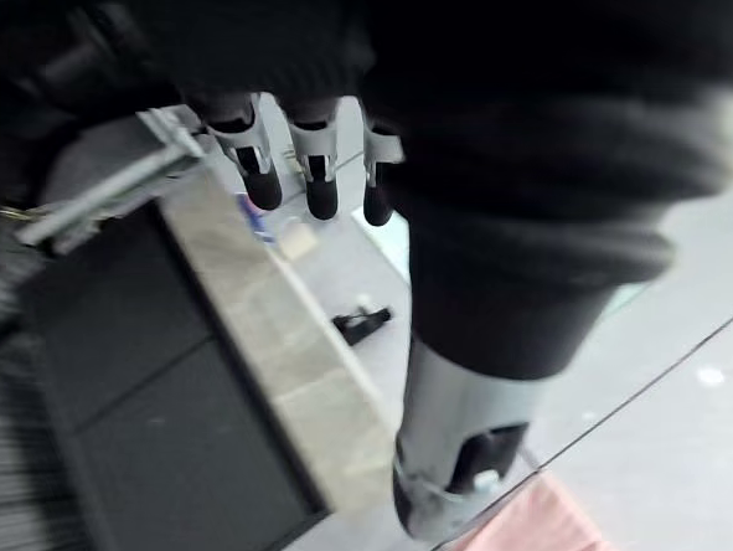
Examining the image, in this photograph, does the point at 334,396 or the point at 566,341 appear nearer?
the point at 566,341

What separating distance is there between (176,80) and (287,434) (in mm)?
598

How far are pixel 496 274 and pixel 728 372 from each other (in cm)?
99.3

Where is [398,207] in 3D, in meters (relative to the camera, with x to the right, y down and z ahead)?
(0.005, -0.011, 0.063)

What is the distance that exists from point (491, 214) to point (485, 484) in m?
0.062

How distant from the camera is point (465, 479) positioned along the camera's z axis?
0.077 m

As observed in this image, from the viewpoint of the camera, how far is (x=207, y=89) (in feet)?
0.238

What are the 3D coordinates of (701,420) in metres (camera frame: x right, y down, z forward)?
(0.650, 0.280, 0.696)

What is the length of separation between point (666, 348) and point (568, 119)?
3.151 feet

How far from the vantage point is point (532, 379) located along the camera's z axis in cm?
6.4

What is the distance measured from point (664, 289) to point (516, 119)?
1.004 metres

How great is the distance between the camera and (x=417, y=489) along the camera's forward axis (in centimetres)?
8.4

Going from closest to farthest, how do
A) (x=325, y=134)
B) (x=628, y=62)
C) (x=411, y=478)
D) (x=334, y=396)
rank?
(x=628, y=62), (x=411, y=478), (x=325, y=134), (x=334, y=396)

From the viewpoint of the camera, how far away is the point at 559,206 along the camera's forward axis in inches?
1.88

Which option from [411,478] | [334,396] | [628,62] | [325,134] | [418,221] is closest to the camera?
[628,62]

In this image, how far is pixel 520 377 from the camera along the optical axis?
0.206 feet

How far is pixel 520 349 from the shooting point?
5.9 centimetres

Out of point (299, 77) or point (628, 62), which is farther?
point (299, 77)

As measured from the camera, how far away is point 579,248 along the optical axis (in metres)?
0.050

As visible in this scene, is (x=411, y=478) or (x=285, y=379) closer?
(x=411, y=478)

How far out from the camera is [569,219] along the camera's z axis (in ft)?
0.160

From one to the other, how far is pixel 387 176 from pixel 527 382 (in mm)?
44

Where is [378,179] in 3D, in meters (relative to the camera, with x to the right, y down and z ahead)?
(0.004, -0.032, 0.126)
